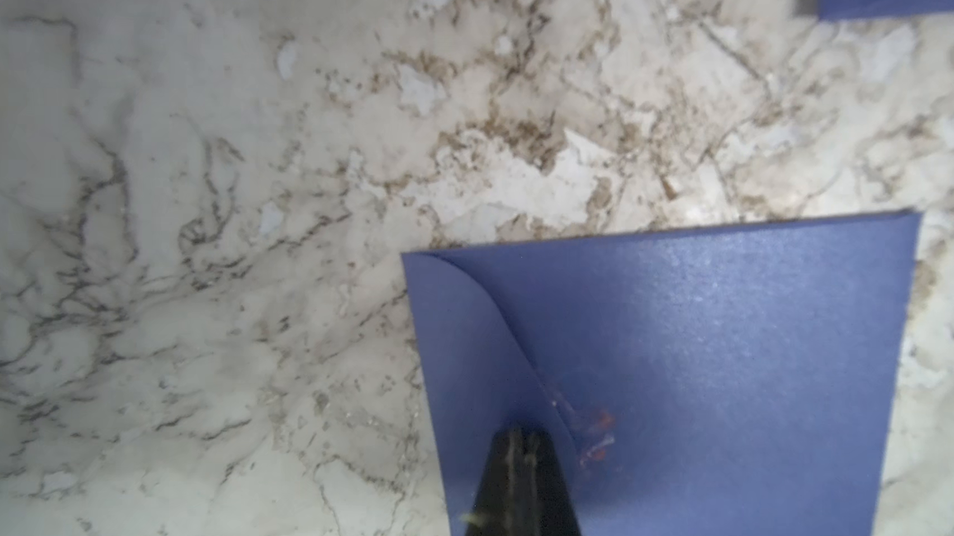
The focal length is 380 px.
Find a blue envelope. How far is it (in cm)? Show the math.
Position in the image: (697, 355)
Endpoints: (432, 420), (893, 386)
Size in pixels = √((893 − 432)² + (420 − 386)²) = 462 px
Real size ≈ 10.2 cm
Depth = focal length × real size / size in pixels = 380 × 10.2 / 462 = 8.4 cm
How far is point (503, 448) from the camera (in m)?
0.09
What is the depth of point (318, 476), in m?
0.10
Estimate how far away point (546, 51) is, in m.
0.07
